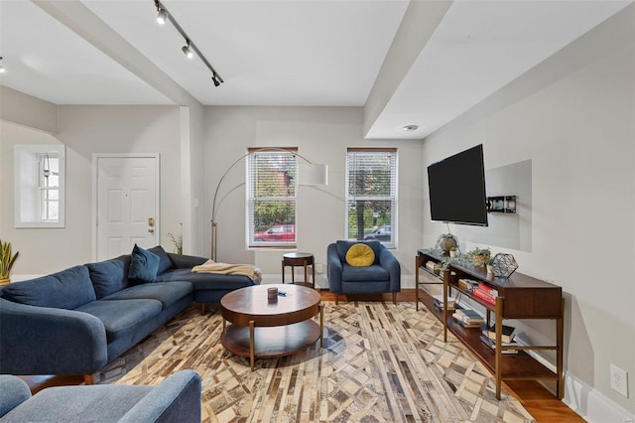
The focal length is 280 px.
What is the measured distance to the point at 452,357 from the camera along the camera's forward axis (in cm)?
240

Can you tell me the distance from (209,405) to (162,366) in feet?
2.38

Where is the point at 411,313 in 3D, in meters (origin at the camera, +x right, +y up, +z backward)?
(1.13, -1.23, -3.41)

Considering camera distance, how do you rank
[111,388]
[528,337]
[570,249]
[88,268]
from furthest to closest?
[88,268], [528,337], [570,249], [111,388]

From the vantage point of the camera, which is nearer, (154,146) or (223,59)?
(223,59)

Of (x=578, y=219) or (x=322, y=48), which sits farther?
(x=322, y=48)

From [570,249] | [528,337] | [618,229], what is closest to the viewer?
[618,229]

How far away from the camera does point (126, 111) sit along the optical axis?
14.0 feet

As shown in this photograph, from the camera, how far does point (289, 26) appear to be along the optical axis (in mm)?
2531

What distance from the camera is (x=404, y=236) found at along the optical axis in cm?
457

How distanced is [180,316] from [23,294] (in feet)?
5.10

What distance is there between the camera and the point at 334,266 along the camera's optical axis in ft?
12.2

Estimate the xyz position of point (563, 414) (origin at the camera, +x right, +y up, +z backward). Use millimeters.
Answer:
(1532, -1266, -1760)

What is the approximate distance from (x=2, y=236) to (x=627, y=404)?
7.04 m

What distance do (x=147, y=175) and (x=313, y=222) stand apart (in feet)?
8.66

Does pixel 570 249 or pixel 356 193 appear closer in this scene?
pixel 570 249

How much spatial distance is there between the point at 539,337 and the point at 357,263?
7.11 feet

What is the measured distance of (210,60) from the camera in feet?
10.3

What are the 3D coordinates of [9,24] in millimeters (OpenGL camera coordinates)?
(-2526, 1534, -2312)

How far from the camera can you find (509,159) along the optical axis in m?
2.52

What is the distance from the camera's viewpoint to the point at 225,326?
2.71 meters

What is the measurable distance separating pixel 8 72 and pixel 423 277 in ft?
19.2

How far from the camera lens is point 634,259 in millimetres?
1493
